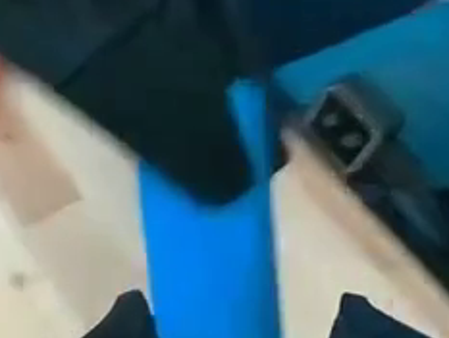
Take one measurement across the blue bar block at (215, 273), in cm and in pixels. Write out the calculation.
Actual size ~ 2.6 cm
Endpoints: (148, 277), (275, 271)
Size in the image = sqrt((275 - 148)**2 + (277 - 271)**2) = 127 px
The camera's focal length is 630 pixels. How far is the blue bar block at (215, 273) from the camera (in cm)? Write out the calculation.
Depth = focal length * actual size / size in the image = 630 * 2.6 / 127 = 12.9 cm
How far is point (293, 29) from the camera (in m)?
1.689
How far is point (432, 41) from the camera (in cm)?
80.7
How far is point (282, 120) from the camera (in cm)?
40.7
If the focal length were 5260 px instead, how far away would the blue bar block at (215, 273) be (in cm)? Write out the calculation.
Depth = focal length * actual size / size in the image = 5260 * 2.6 / 127 = 107.7 cm
